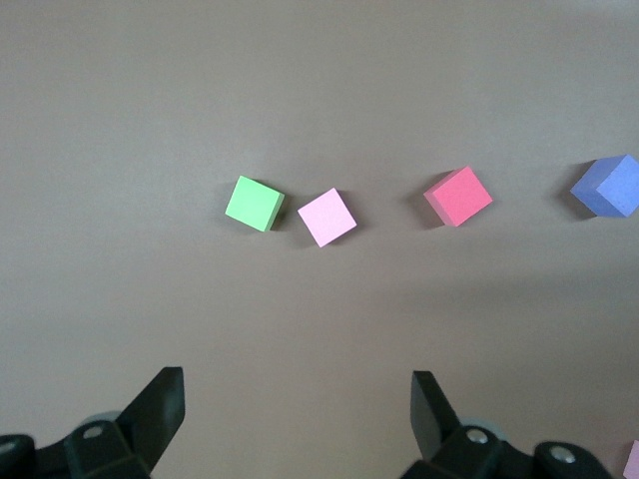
distance the purple cube at column 609, row 186 and the red block at column 459, row 198
In millimetres, please. Answer in JSON. Answer: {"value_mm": 201}
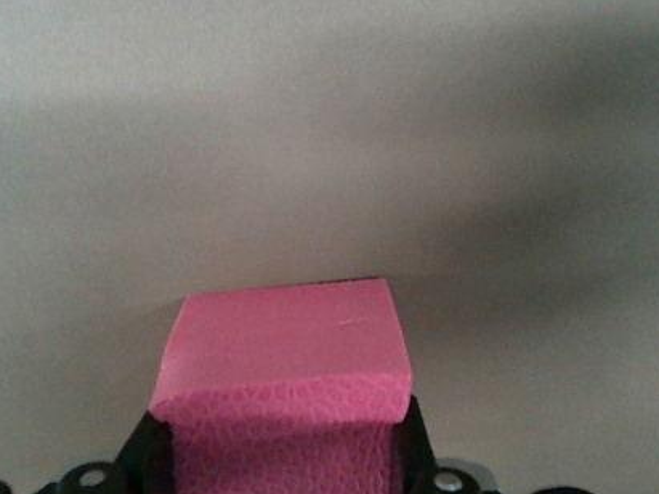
distance the spot at pixel column 210, row 15 and the pink cube at column 283, row 413
In millimetres, please. Answer in JSON. Answer: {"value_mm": 100}
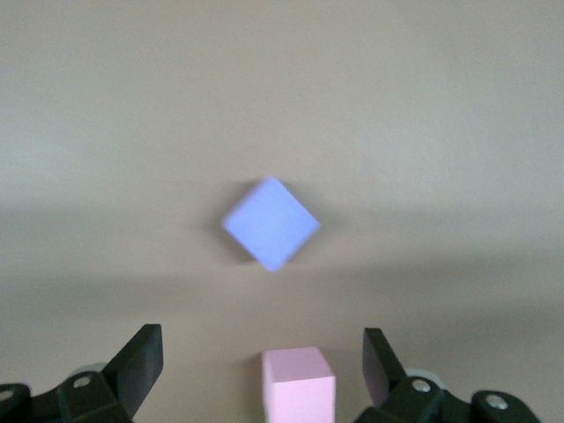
distance the purple cube at column 271, row 224 and the pink block at column 299, row 385
In millimetres, please. Answer in JSON. Answer: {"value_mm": 153}
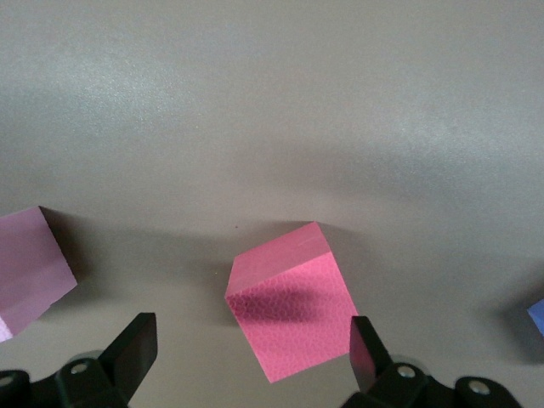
distance the pink block at column 30, row 267 and the red block at column 293, row 311
In millimetres, please. Answer in JSON. Answer: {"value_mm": 160}
